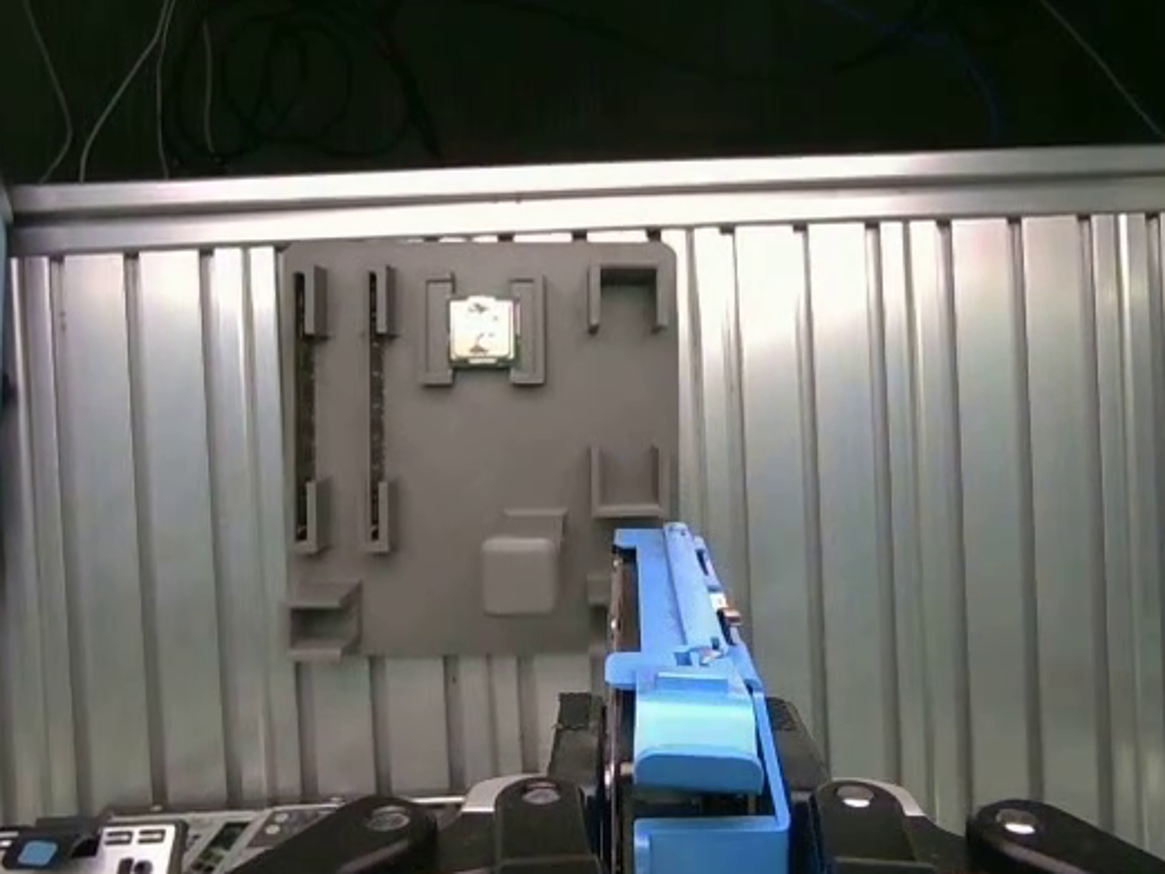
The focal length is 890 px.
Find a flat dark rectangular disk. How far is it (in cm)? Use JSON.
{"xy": [626, 610], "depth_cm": 19.1}
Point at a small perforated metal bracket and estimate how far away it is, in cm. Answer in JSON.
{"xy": [110, 866], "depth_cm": 34.0}
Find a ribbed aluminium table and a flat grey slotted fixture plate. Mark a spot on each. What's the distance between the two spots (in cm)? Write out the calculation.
Ribbed aluminium table: pixel (1027, 521), depth ≈ 48.3 cm
Flat grey slotted fixture plate: pixel (478, 476), depth ≈ 46.4 cm
Gap in the image plane ≈ 29.8 cm
Depth gap = 48.3 − 46.4 = 1.9 cm
Distance = √(gap in the image plane² + depth gap²) = √(29.8² + 1.9²) = 29.9 cm
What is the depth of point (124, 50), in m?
1.275
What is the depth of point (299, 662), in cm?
47.1
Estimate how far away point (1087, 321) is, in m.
0.484
